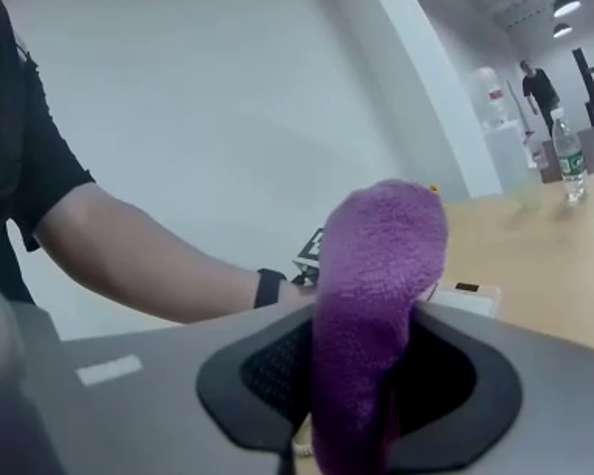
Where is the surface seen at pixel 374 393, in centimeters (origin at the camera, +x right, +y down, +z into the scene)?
(2.7, 6.3, 8.5)

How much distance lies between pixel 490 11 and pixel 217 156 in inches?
226.93

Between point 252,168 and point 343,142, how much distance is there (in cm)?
43.8

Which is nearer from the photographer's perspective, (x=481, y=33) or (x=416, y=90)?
(x=416, y=90)

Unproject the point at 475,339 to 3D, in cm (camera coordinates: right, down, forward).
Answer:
(5.3, 3.5, 5.9)

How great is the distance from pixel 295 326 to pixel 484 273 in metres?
0.467

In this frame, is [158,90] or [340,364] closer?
[340,364]

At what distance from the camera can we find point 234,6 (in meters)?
0.772

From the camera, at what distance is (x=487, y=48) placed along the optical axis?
2.132m

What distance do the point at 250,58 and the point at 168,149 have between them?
0.499m

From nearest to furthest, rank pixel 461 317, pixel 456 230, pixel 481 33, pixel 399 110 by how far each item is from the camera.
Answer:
pixel 461 317 < pixel 456 230 < pixel 399 110 < pixel 481 33

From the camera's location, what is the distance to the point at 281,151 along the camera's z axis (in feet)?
2.890

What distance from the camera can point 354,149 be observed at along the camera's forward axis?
1010 millimetres

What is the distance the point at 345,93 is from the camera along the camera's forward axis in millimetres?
994

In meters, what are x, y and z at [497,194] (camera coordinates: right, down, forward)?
(0.663, -0.119, 0.591)

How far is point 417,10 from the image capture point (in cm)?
92.1

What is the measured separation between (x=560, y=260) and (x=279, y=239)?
0.807 meters

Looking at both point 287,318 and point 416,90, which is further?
point 416,90

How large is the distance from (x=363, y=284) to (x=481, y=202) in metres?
0.805

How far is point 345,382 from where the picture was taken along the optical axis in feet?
0.280

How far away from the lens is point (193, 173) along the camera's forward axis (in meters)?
0.766

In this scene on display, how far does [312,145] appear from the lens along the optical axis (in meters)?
0.930

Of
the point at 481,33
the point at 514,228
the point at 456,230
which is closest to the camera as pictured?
the point at 514,228
